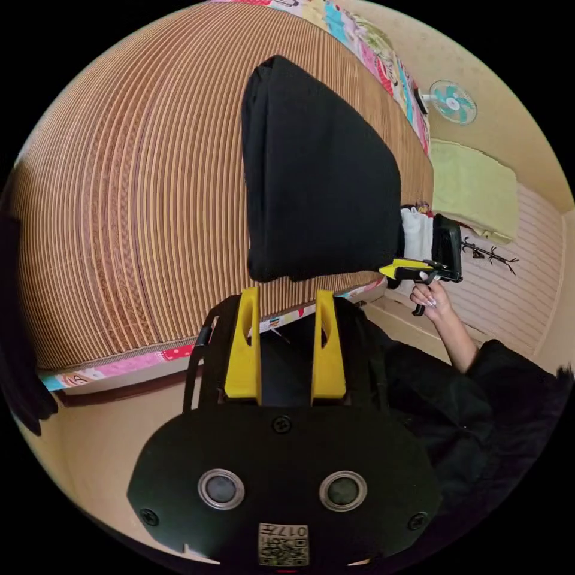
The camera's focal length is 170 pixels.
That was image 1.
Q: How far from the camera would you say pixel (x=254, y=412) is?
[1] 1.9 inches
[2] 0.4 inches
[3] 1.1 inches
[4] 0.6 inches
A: 1
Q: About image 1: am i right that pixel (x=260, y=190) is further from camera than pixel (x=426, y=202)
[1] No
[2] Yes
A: 1
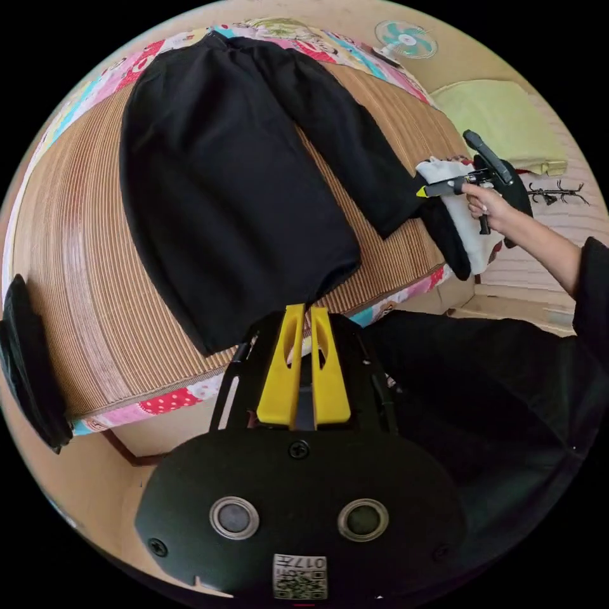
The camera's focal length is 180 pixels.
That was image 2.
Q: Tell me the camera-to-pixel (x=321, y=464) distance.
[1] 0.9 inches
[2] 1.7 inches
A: 2
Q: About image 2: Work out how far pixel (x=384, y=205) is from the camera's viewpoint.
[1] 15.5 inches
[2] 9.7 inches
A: 2
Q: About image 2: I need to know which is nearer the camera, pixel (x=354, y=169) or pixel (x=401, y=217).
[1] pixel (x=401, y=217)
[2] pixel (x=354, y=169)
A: 2
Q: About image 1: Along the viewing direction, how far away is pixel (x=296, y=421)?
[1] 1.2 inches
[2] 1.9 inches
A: 2
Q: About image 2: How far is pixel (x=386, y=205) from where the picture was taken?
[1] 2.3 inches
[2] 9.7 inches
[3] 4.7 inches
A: 2
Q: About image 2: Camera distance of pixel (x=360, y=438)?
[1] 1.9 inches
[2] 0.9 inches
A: 1
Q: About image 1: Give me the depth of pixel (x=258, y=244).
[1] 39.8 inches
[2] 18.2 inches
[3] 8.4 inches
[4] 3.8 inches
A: 3
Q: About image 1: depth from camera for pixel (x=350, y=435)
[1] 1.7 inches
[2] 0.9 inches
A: 1
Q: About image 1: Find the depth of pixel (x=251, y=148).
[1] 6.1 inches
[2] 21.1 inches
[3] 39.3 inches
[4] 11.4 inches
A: 1
